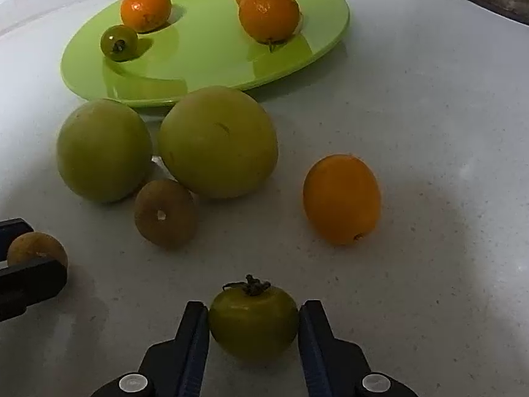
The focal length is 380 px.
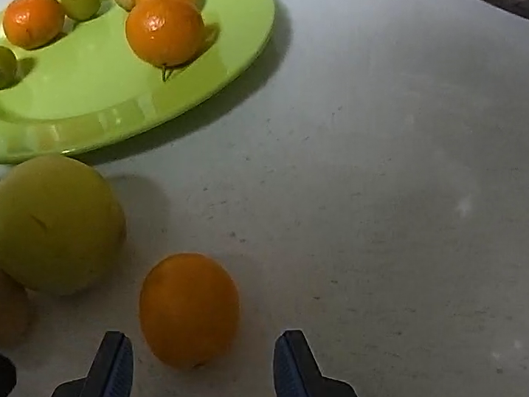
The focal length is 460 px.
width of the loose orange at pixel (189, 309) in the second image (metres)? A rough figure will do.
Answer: 0.03 m
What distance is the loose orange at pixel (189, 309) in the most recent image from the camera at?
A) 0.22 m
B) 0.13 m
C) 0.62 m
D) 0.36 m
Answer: B)
